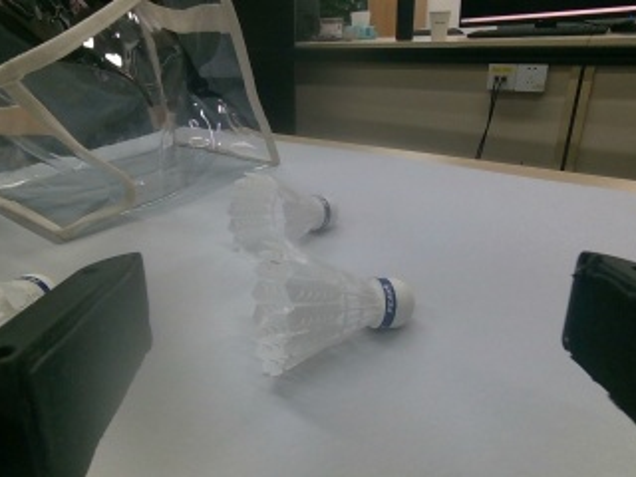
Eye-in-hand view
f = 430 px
### Pixel 112,191 vs pixel 446,392: is the first one farther from the camera?
Yes.

### How far off is pixel 112,191 from pixel 223,370? Use centimetres. Just the number.
29.0

### Please report the distance between the lens and pixel 322,245. Use centimetres. Just the number.
31.1

### Straight-line distance, pixel 10,203 to pixel 108,418? Use centimetres. Just the number.
41.1

### Which one is closer up, pixel 10,203 or pixel 163,336?
pixel 163,336

### What's the range from the camera to pixel 108,418? Use centimetres. Just the number.
7.2

